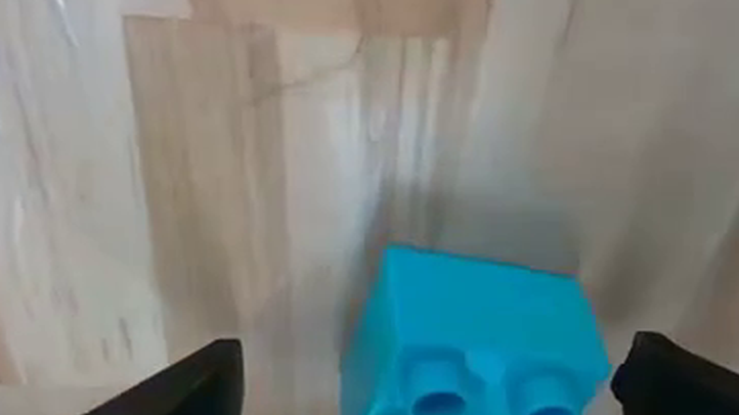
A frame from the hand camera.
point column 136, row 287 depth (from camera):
10 cm
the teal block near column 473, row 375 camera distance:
9 cm
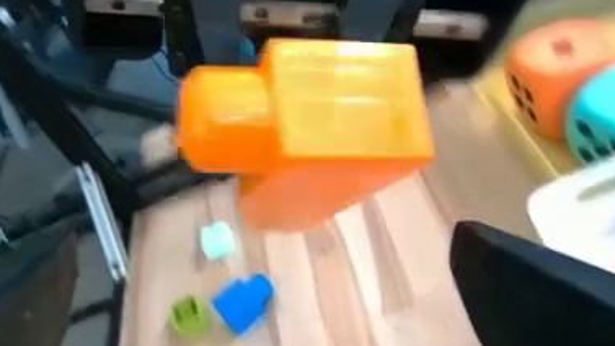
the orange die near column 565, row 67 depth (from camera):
51 cm
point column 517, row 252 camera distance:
10 cm
